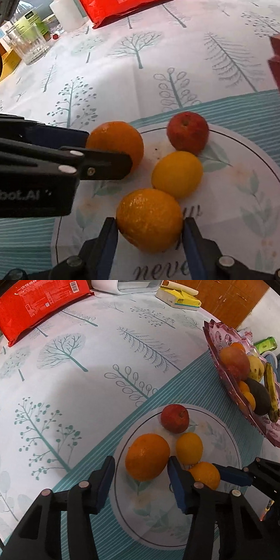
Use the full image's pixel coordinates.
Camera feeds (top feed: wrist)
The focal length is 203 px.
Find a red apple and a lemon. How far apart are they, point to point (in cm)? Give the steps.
Red apple: at (188, 132), depth: about 14.2 cm
Lemon: at (177, 175), depth: about 13.0 cm
Difference in the image plane: about 3.1 cm
Depth difference = 14.2 - 13.0 = 1.2 cm
Total distance = sqrt(difference in the image plane^2 + depth difference^2) = sqrt(3.1^2 + 1.2^2) = 3.3 cm
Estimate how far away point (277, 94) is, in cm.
16.6
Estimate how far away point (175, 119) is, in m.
0.150
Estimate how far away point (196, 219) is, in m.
0.139
